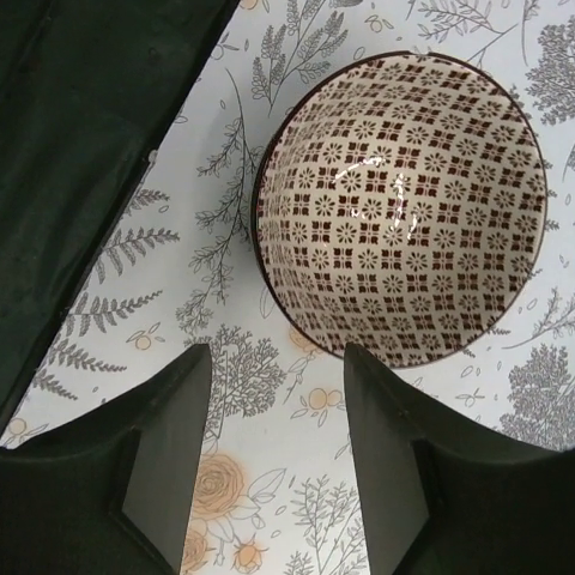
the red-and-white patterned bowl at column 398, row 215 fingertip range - 0.110 m
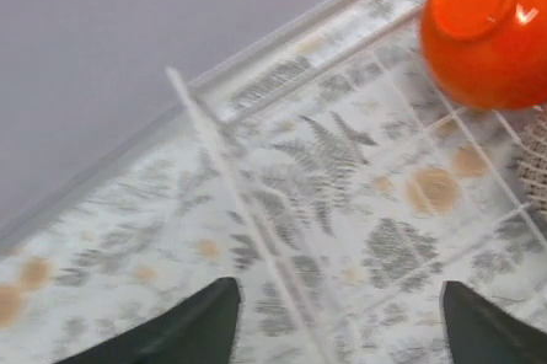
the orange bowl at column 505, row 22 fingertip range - 0.225 m
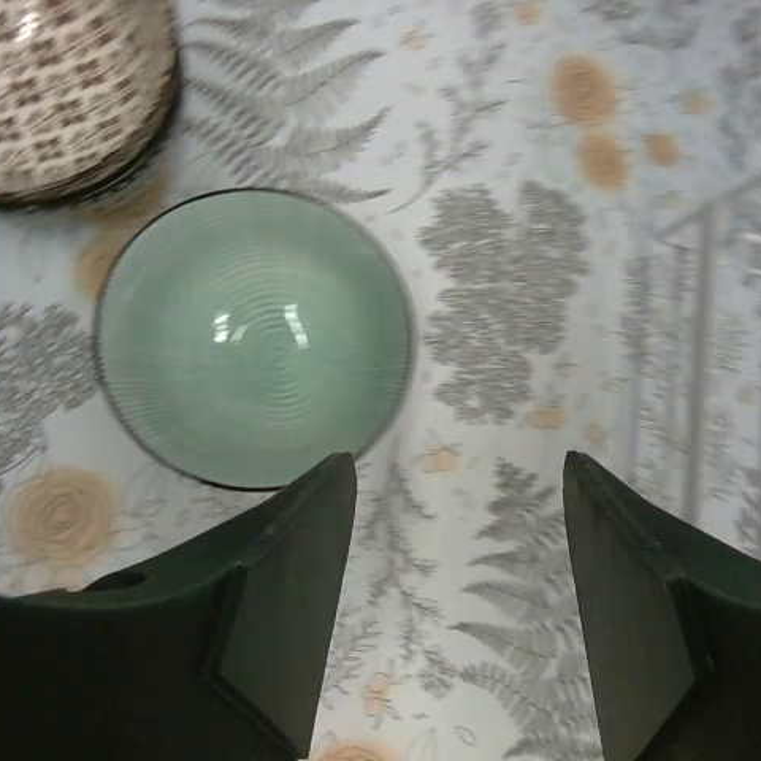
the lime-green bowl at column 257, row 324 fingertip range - 0.147 m
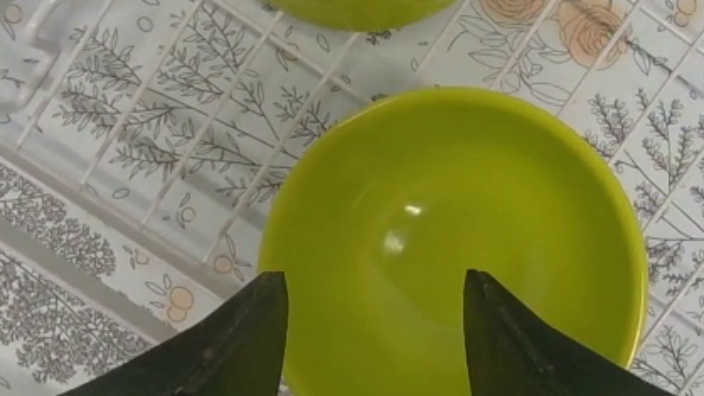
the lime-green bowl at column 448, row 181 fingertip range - 0.075 m
